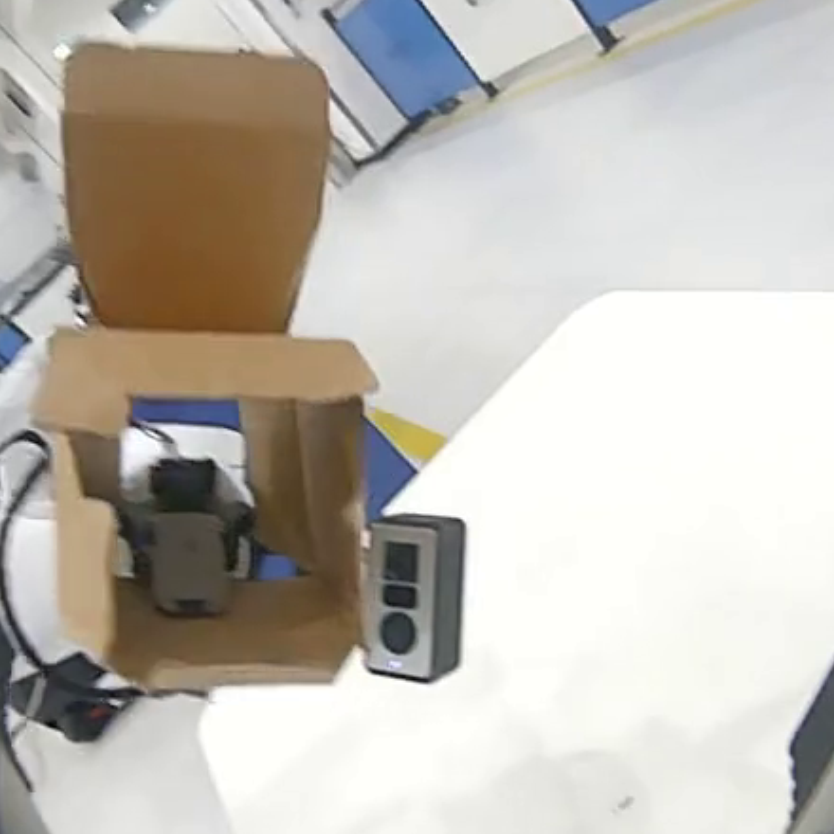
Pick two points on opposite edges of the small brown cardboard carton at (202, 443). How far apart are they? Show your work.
Physical span: about 17.5 cm
Endpoints: (190, 688), (223, 54)
Span in the image = sqrt((223 - 190)^2 + (688 - 54)^2) = 635 px
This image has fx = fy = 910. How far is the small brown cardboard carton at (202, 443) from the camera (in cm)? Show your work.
Depth = focal length * physical span / span in the image = 910 * 17.5 / 635 = 25.1 cm
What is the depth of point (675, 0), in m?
4.303
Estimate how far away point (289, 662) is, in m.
0.247
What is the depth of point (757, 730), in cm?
44.7
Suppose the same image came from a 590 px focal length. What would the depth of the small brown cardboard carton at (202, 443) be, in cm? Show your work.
Depth = focal length * physical span / span in the image = 590 * 17.5 / 635 = 16.3 cm
